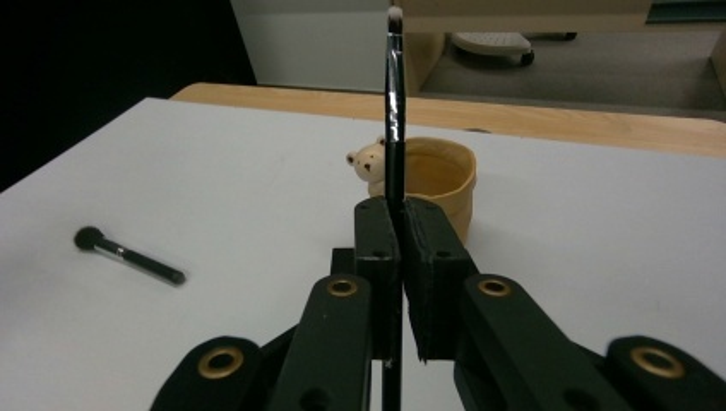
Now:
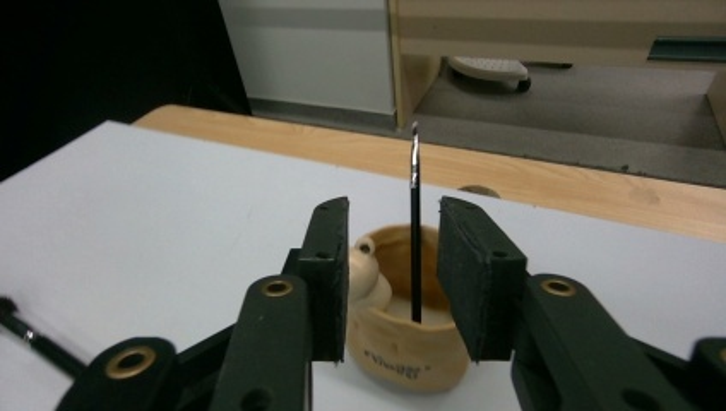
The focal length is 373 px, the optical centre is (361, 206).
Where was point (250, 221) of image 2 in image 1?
[284, 164]
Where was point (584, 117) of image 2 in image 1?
[587, 86]
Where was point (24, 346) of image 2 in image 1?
[117, 260]
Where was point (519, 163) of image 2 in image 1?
[512, 109]
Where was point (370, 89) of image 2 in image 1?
[377, 69]
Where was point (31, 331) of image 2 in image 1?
[121, 247]
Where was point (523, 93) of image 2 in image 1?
[526, 66]
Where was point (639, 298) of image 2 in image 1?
[604, 197]
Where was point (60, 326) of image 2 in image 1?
[141, 245]
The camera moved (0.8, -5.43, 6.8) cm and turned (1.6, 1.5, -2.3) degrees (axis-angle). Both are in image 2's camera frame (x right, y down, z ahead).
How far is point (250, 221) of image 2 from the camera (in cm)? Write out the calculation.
Match in image 1: (284, 164)
Lens distortion: small
Without the rotation = (284, 164) rotated by (-1.6, -1.5, 2.3) degrees = (276, 171)
Shift in y = 171 - 221 = -50 px
Pixels from centre = 171 - 206 = -35 px
Depth = (focal length * move down - pixels from centre * move ahead) / shift = (373 * (-5.43) - (-35) * 6.8) / (-50) = (-2025.39 - (-238)) / (-50) = -1787.39 / (-50) = 35.7 cm
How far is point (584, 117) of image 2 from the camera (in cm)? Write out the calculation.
Match in image 1: (587, 86)
Lens distortion: small
Without the rotation = (587, 86) rotated by (-1.6, -1.5, 2.3) degrees = (576, 108)
Shift in y = 108 - 117 = -9 px, too small to triangulate
Depth by eye: about 149.0 cm
